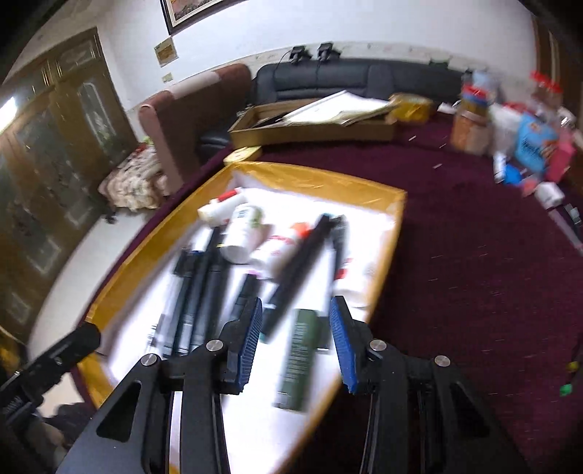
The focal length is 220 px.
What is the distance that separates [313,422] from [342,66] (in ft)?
5.21

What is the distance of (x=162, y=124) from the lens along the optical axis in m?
0.94

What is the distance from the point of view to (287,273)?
19.2 centimetres

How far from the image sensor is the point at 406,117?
0.42m

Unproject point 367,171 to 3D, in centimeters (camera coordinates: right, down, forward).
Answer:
(10.7, -10.9, 29.8)

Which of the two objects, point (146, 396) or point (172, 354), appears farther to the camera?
point (172, 354)

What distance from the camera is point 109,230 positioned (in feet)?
5.82

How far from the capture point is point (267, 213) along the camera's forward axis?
0.856ft

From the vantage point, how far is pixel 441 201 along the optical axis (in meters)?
0.24

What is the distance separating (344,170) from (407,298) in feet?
0.68

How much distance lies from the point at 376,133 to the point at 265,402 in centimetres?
40.5

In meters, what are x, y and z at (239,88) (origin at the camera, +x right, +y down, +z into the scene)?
(-0.400, -1.190, 1.350)

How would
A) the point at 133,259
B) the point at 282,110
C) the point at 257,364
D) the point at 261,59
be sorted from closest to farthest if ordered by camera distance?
the point at 257,364 → the point at 133,259 → the point at 282,110 → the point at 261,59

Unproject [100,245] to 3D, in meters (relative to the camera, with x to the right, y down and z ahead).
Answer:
(-1.972, -0.011, 1.656)

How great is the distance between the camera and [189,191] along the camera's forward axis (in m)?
0.32

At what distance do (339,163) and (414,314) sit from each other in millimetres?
243

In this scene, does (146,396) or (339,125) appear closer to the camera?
(146,396)

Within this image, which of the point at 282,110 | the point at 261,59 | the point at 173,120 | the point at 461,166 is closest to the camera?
the point at 461,166

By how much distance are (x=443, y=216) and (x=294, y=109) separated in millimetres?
435

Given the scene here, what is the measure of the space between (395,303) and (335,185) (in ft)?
0.46

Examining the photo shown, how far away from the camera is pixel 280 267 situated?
7.58 inches

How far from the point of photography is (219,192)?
0.927ft

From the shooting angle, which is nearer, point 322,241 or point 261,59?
point 322,241
